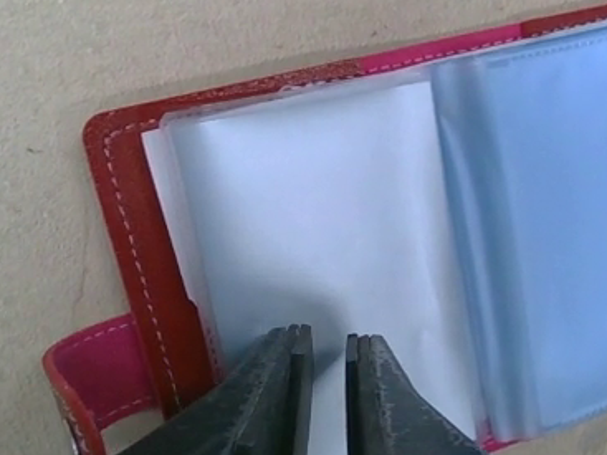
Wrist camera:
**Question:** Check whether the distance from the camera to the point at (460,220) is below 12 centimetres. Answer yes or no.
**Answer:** no

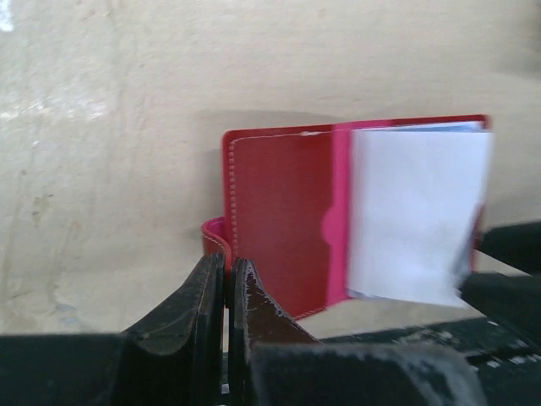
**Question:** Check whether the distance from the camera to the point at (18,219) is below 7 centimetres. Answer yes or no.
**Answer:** no

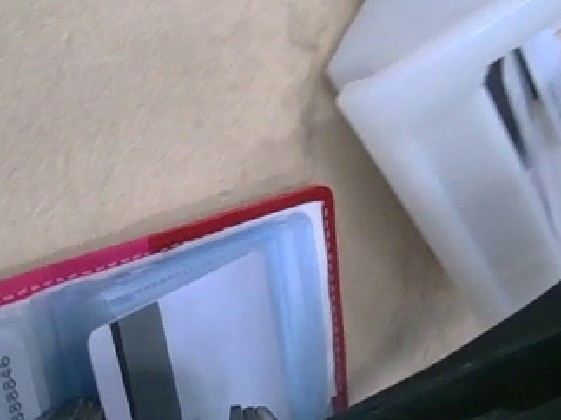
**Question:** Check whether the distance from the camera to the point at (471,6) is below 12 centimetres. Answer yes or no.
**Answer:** no

